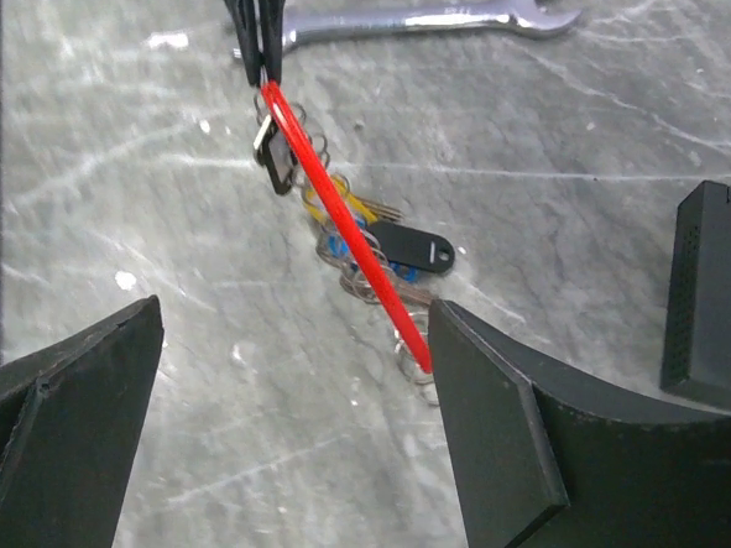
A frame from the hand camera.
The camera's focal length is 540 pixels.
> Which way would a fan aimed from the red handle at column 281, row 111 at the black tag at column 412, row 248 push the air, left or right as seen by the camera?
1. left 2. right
2.
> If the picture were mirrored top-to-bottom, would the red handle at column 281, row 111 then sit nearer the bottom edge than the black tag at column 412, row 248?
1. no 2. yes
2.
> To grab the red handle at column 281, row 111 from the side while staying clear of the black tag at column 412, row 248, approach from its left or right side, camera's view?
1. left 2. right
1.
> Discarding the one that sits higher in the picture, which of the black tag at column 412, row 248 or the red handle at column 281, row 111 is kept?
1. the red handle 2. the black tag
2.
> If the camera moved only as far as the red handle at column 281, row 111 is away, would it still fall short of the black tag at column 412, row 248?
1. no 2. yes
2.
